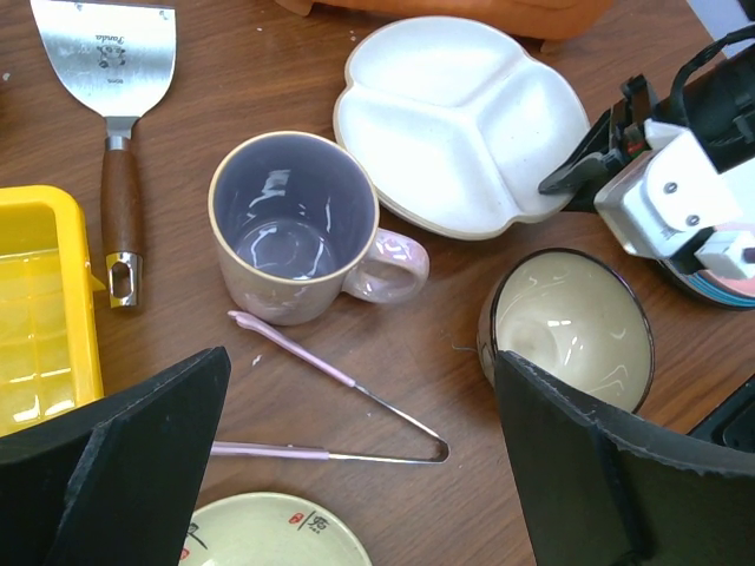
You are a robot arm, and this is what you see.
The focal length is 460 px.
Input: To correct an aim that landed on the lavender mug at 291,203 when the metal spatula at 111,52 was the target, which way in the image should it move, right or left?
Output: Left
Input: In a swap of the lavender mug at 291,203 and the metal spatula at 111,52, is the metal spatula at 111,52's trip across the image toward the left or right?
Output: Right
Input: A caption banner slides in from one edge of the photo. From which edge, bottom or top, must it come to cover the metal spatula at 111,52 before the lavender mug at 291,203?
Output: Top
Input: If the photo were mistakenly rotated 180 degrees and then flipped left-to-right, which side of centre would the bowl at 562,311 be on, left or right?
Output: Right
